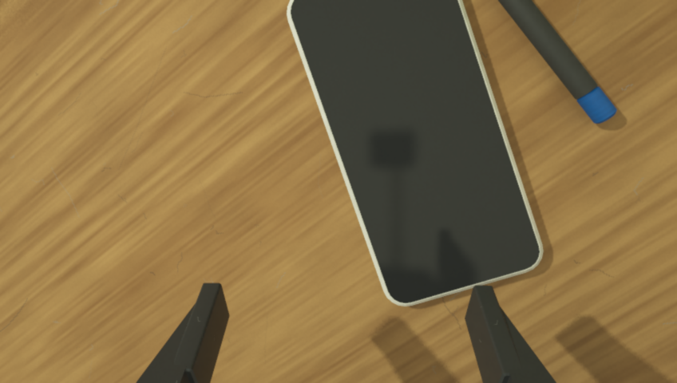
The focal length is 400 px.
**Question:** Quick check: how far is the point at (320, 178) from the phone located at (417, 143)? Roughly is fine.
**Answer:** 0.05m.

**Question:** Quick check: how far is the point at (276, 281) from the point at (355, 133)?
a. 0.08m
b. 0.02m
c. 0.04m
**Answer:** a

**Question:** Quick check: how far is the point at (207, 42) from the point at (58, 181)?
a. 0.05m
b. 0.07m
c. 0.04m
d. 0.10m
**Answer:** d

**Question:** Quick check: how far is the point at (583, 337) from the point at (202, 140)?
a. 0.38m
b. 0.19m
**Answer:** b

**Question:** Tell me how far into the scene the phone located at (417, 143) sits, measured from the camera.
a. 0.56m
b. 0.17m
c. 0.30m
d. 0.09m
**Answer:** b

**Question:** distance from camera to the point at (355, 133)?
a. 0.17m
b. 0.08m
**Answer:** a

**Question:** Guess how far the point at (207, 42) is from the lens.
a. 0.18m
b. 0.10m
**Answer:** a

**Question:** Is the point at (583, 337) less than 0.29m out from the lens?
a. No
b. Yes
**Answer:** b

